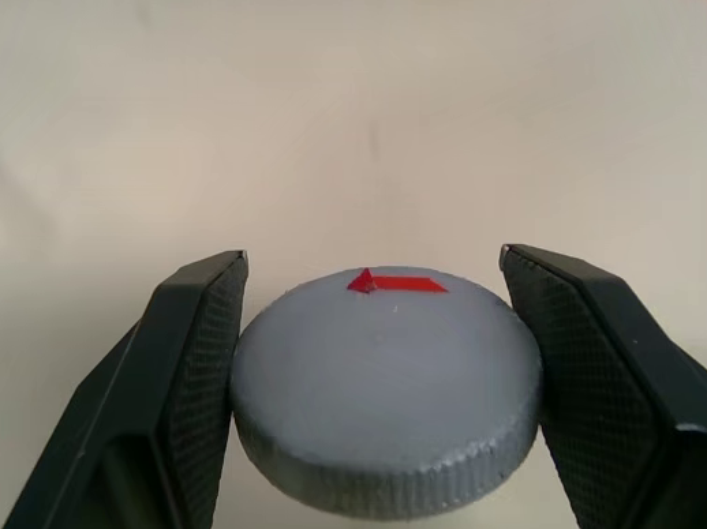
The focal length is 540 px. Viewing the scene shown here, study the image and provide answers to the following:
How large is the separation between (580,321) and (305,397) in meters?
0.038

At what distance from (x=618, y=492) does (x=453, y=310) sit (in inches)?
1.28

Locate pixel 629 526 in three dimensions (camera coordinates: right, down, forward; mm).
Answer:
(33, 31, 65)

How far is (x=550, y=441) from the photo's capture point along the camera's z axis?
0.082 metres

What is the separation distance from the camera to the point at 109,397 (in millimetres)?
61

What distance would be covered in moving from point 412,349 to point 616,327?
0.087 feet

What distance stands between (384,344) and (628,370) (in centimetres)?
3.1

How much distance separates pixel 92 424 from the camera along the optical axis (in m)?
0.059

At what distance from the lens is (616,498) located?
0.066 metres

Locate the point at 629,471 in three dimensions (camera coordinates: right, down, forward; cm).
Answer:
(3.2, 2.4, 6.4)

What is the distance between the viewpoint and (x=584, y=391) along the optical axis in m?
0.072

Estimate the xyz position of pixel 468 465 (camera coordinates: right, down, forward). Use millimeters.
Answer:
(14, 24, 65)

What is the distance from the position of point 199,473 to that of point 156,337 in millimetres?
18

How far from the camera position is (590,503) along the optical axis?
0.071m

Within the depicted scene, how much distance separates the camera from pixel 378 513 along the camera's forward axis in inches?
2.56

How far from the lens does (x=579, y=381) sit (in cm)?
7.3

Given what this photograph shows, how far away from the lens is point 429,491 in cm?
6.4

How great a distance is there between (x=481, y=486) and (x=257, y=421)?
30 millimetres
